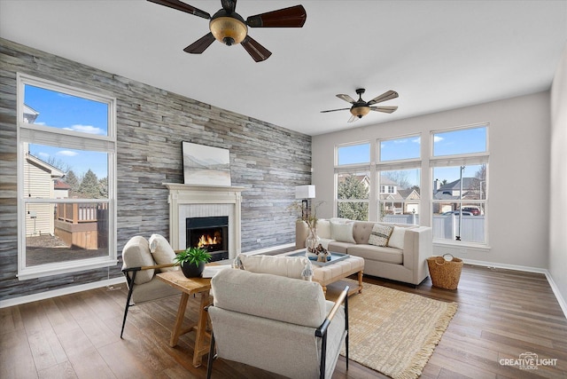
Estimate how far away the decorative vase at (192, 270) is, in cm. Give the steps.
Endpoints: (180, 268), (204, 268)
Actual span ≈ 20.8 cm
Apparent span = 204 − 180 = 24 px
Focal length ≈ 270 px
Distance = focal length × actual span ÷ apparent span = 270 × 20.8 ÷ 24 = 234.0 cm
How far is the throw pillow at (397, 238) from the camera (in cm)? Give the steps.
Endpoints: (400, 226), (395, 248)
Actual span ≈ 34.6 cm
Apparent span = √((400 − 395)² + (248 − 226)²) = 23 px
Distance = focal length × actual span ÷ apparent span = 270 × 34.6 ÷ 23 = 406.2 cm
